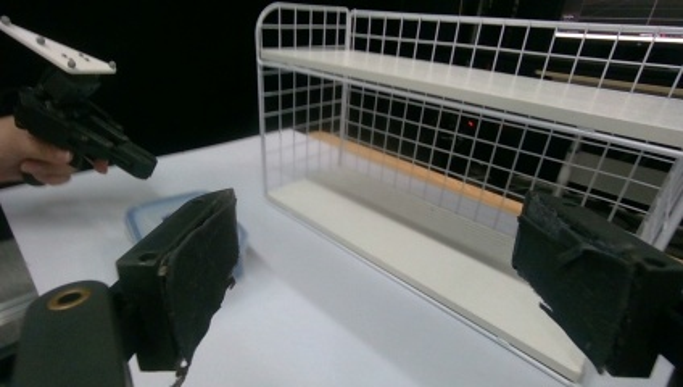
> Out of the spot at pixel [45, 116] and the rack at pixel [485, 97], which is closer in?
rack at pixel [485, 97]
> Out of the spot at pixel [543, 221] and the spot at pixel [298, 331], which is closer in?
spot at pixel [543, 221]
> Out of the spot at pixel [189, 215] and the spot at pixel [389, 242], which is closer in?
spot at pixel [189, 215]
